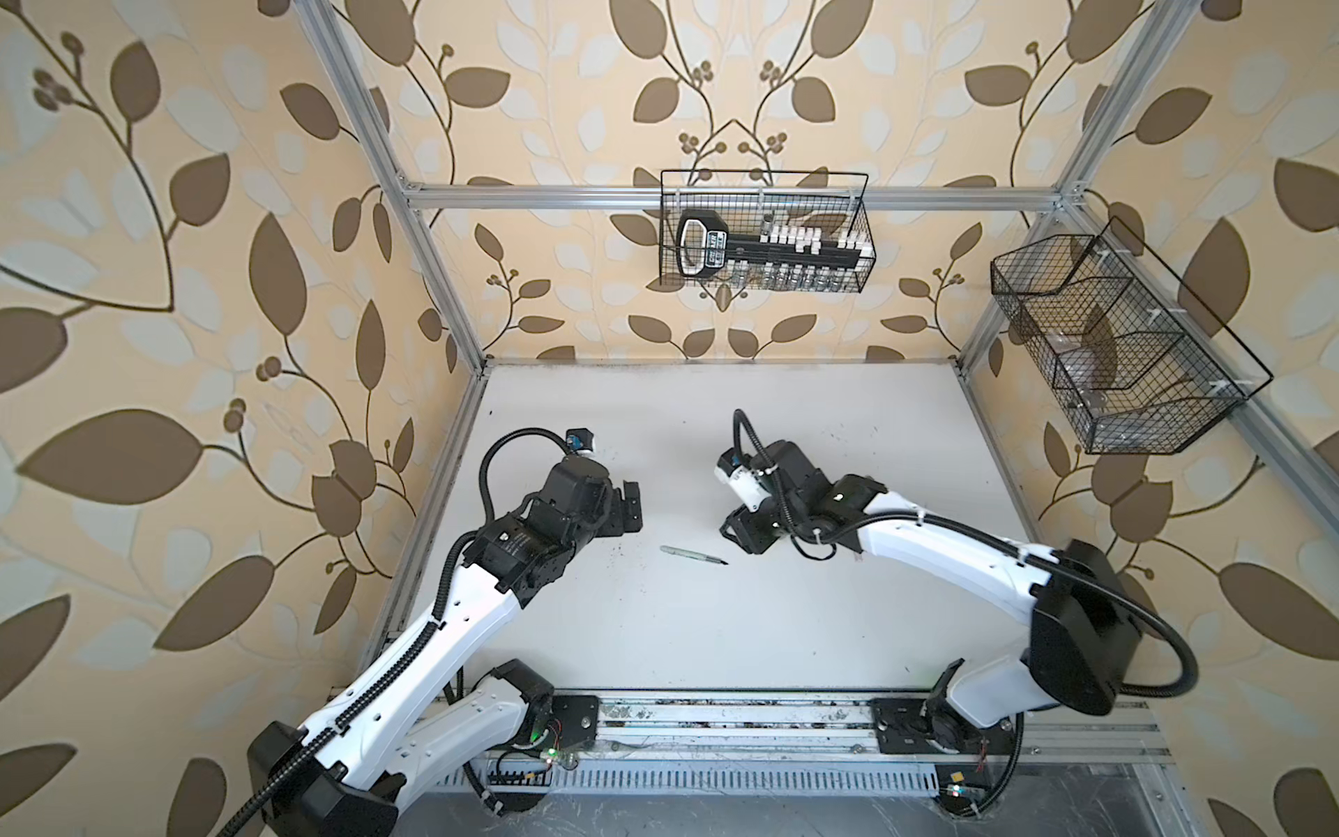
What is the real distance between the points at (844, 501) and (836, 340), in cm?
69.6
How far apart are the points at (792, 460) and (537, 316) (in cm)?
75.0
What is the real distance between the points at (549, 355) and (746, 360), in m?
0.48
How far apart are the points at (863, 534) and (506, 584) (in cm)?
37.6
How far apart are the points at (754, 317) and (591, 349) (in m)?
0.40
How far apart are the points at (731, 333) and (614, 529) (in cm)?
64.7
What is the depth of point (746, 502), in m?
0.74
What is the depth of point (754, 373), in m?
1.22
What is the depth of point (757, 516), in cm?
73.1
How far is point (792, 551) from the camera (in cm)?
72.5
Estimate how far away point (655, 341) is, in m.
1.22
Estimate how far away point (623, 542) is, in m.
0.94
